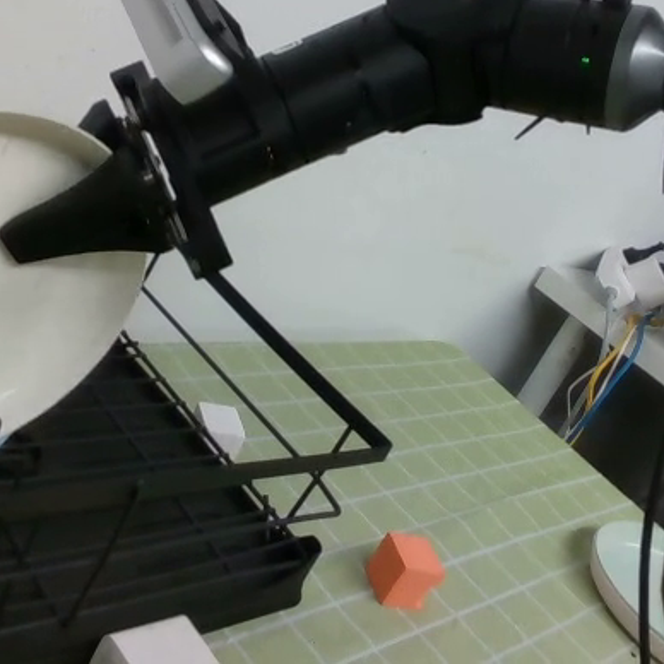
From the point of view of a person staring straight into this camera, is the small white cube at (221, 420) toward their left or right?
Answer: right
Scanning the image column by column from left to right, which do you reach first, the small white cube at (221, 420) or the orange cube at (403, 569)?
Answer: the small white cube
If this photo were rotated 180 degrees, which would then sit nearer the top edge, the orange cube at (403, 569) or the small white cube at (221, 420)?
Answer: the orange cube
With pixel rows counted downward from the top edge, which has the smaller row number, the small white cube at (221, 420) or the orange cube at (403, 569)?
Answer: the small white cube
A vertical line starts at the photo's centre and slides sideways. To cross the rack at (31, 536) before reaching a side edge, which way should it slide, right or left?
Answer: left
